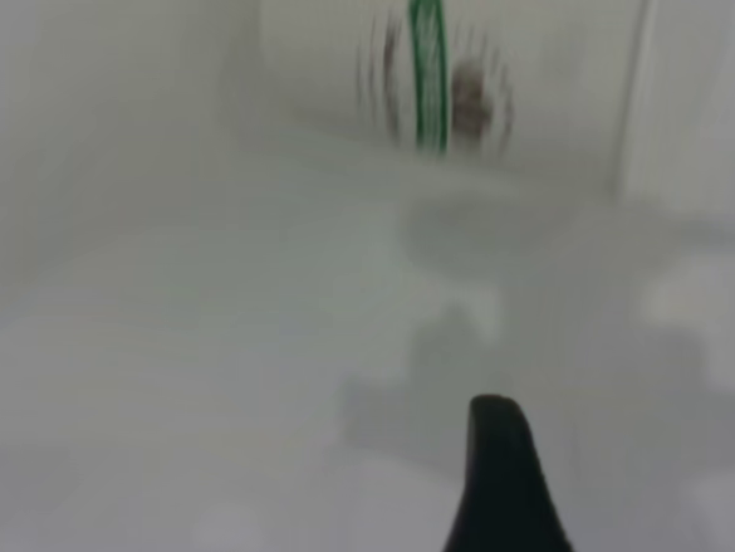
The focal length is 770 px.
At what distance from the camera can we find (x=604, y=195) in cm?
29.3

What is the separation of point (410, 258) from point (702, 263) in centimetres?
10.9

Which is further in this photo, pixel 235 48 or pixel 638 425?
pixel 235 48

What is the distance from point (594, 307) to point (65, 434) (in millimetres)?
226

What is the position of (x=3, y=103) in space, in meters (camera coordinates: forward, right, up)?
(0.337, -0.158, 0.075)

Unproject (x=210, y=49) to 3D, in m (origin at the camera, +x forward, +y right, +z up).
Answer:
(0.321, -0.065, 0.094)

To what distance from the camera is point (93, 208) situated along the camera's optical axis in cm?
33.0

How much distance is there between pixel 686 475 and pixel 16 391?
0.902 feet

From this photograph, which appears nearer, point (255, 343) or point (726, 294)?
point (726, 294)

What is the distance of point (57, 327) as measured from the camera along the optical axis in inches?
13.09

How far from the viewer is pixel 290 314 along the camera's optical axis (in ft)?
1.033

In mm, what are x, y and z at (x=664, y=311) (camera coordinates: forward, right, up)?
(290, 111, -13)

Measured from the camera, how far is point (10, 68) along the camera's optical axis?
0.336 meters

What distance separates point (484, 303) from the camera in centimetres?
30.1

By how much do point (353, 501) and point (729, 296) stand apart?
0.537ft

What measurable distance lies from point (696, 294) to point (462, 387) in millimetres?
94

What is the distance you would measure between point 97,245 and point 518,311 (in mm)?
178

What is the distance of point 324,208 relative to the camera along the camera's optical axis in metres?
0.312

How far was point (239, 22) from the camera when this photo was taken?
319mm

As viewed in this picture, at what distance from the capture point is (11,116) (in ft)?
1.102
